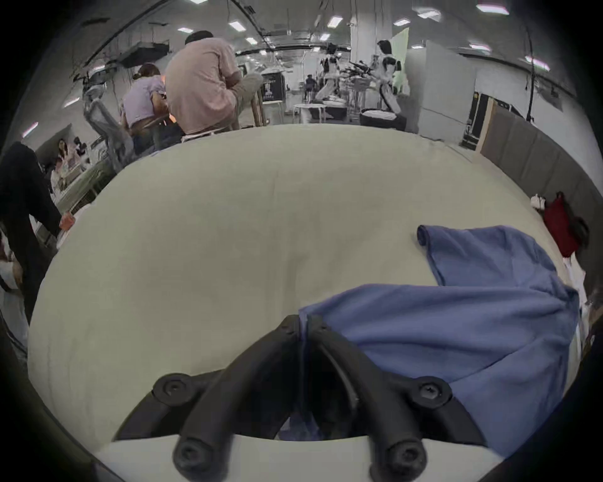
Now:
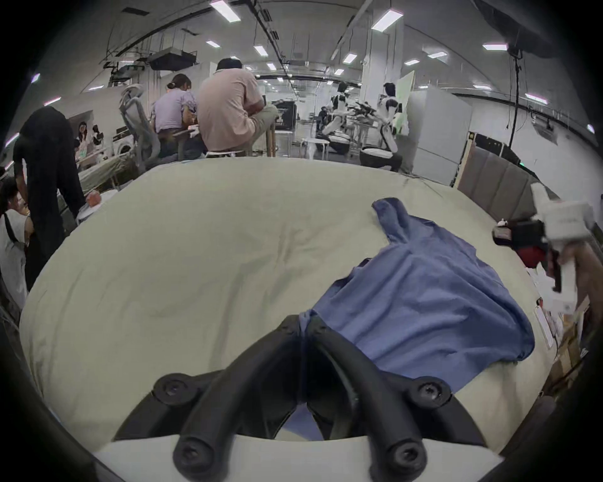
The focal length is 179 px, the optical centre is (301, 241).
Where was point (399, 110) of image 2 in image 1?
[398, 68]
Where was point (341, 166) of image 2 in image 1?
[346, 129]
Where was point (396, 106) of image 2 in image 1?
[395, 64]
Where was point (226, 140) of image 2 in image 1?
[203, 118]
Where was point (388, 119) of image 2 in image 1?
[387, 78]
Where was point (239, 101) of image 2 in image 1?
[214, 73]
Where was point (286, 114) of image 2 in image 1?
[274, 86]
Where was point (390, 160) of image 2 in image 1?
[394, 122]
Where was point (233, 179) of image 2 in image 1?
[199, 166]
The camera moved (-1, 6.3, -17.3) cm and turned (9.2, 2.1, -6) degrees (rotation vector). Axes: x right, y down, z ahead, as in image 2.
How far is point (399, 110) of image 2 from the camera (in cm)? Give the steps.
Same point in image 1: (398, 68)
Lens distortion: too large to triangulate
Estimated depth ≈ 199.7 cm
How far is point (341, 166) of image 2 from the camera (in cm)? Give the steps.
Same point in image 1: (346, 129)
Lens distortion: too large to triangulate
Estimated depth ≈ 76.7 cm
